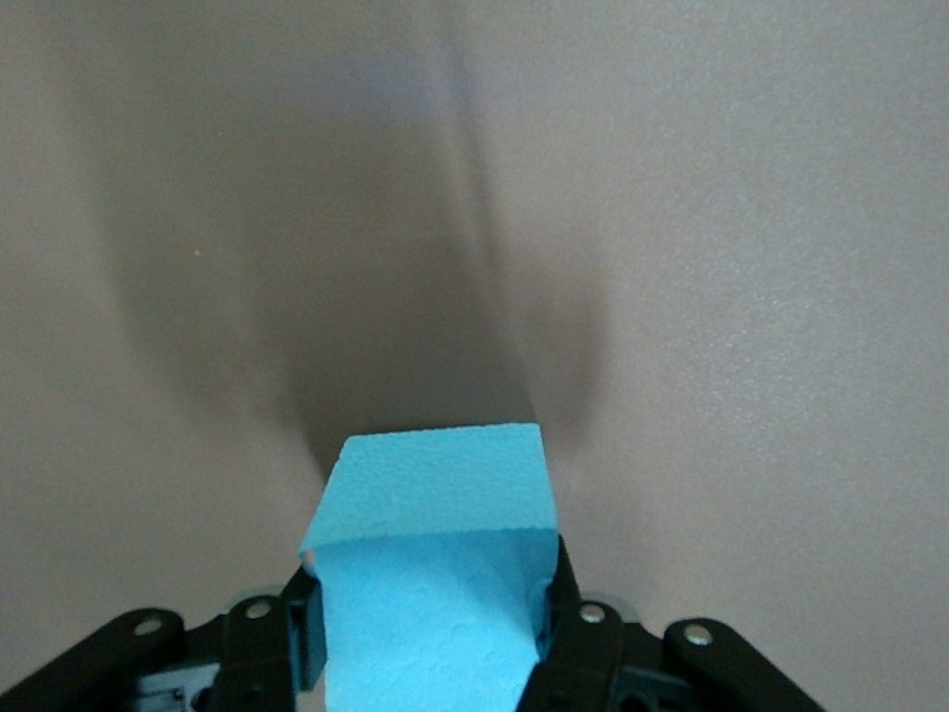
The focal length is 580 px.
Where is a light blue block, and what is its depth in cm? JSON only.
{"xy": [433, 533], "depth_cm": 12.3}
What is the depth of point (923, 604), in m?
0.173
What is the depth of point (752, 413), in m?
0.162
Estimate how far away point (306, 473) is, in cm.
19.2
